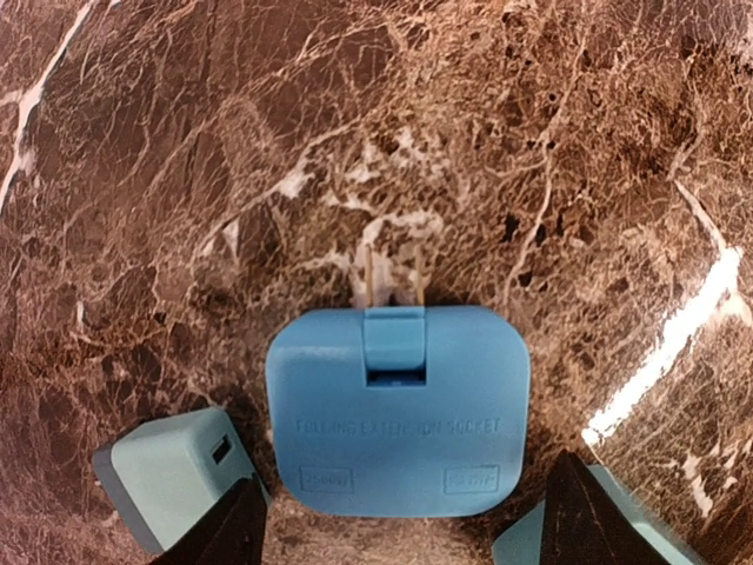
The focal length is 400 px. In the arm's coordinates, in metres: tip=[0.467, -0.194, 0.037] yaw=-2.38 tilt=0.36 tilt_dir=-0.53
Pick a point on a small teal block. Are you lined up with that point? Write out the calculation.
Small teal block: at (166, 471)
Where the gripper would land: (377, 494)
Offset right in the image ≈ -0.057 m
Offset up in the image ≈ 0.004 m
Image right, in the arm's axes = (cos(yaw), sin(yaw)) = (cos(-2.38), sin(-2.38)) = (-0.724, -0.690)
Image up, in the arm's axes = (-sin(yaw), cos(yaw)) = (0.690, -0.724)
Move = offset right × image right + offset up × image up = -0.057 × (-0.724, -0.690) + 0.004 × (0.690, -0.724) = (0.044, 0.036) m
Target = tip + move = (0.467, -0.194) + (0.044, 0.036) = (0.511, -0.158) m
Length of the move = √(0.044² + 0.036²) = 0.057 m
Lined up (within 0.02 m)? 0.057 ≥ 0.02, so no
